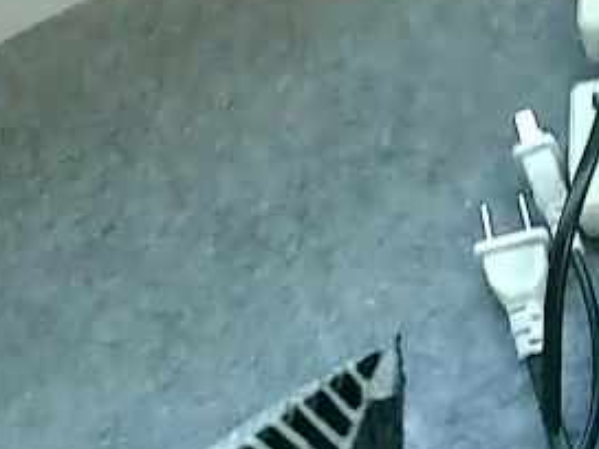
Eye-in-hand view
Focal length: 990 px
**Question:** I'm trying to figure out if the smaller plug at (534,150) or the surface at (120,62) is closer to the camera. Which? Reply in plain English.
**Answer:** Checking the smaller plug at (534,150) against the surface at (120,62), the one with less depth is the smaller plug at (534,150).

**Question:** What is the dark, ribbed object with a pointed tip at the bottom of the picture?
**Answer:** A gripper finger

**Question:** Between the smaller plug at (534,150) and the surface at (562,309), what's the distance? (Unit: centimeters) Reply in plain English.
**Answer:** As the crow flies, the smaller plug at (534,150) to the surface at (562,309) is 5.5 centimetres.

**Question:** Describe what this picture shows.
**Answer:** White plugs and black cables lie at the right side of a mottled blue-grey surface, with a ribbed black and pale gripper finger reaching in from the bottom.

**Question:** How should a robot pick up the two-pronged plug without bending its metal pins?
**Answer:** Grip it by the plastic body and keep the jaws clear of the metal prongs.

